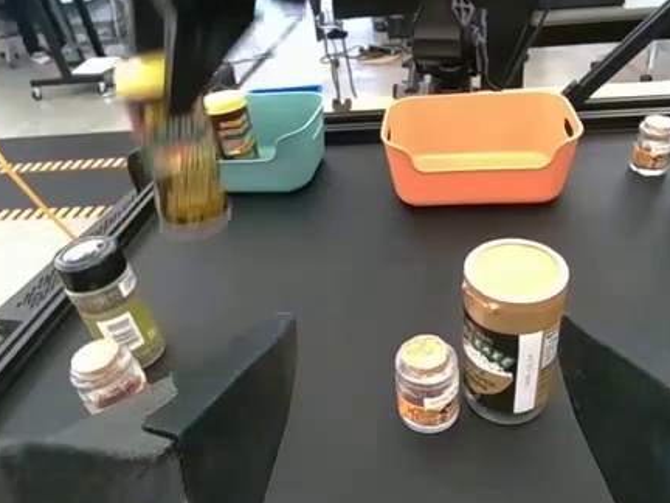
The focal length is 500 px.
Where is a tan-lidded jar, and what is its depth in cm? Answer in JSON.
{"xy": [517, 274], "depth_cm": 28.8}
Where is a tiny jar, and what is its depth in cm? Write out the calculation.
Pixel: (427, 373)
Edge pixels: (427, 336), (427, 432)
Size in the image = 432 − 336 = 96 px
True size ≈ 6.5 cm
Distance = focal length × true size / size in the image = 500 × 6.5 / 96 = 33.9 cm
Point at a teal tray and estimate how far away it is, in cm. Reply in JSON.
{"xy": [286, 112], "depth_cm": 68.3}
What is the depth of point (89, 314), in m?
0.367
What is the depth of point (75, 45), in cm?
388.1
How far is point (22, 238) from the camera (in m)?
2.240
